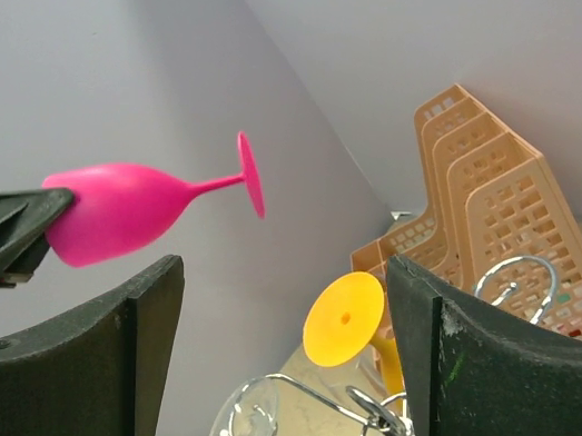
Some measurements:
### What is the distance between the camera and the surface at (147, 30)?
That's 79.6 centimeters.

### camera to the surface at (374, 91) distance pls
I'd say 84.2 centimeters.

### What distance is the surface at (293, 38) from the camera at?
I'd estimate 87.8 centimeters.

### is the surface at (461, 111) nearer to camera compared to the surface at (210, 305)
Yes.

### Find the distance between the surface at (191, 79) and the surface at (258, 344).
About 54.5 centimeters, straight-line.

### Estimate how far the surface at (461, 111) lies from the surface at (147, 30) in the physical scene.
Around 57.0 centimeters, point to point.

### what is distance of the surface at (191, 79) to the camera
About 83.8 centimeters.

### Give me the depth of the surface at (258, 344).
The surface at (258, 344) sits about 90.1 centimeters away.

